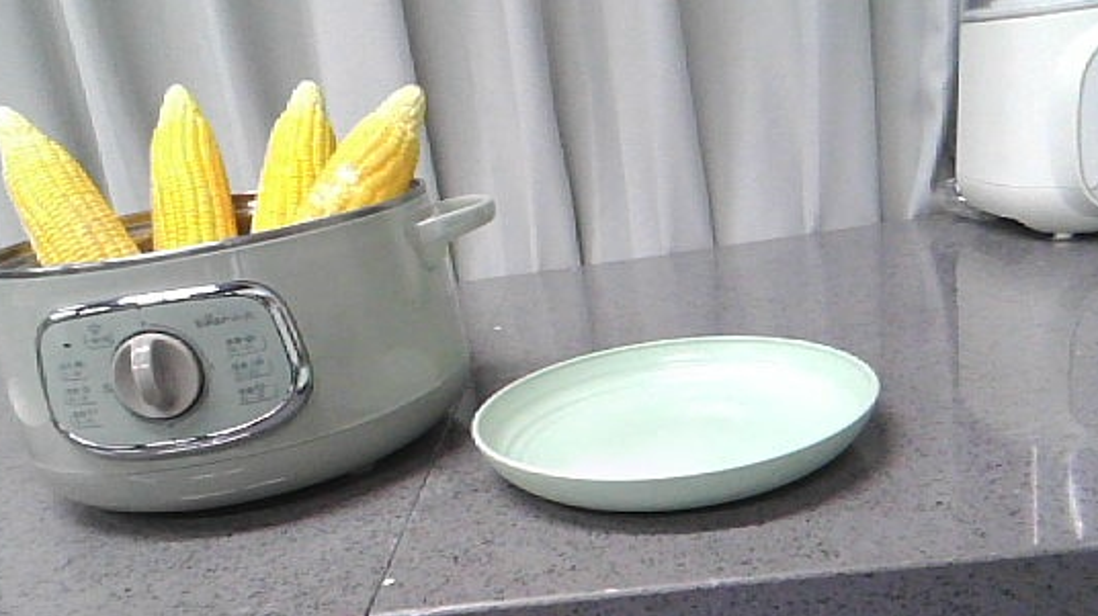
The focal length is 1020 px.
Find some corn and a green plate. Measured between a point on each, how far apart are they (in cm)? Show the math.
Corn: at (191, 166), depth ≈ 62.1 cm
Green plate: at (681, 418), depth ≈ 53.5 cm
Difference across the image ≈ 32.6 cm
Depth difference = 62.1 - 53.5 = 8.6 cm
Total distance = √(difference across the image² + depth difference²) = √(32.6² + 8.6²) = 33.7 cm
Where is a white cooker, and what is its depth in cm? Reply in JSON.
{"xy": [1090, 111], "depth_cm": 71.9}
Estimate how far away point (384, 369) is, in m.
0.509
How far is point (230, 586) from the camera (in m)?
0.447
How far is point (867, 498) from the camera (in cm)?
43.7
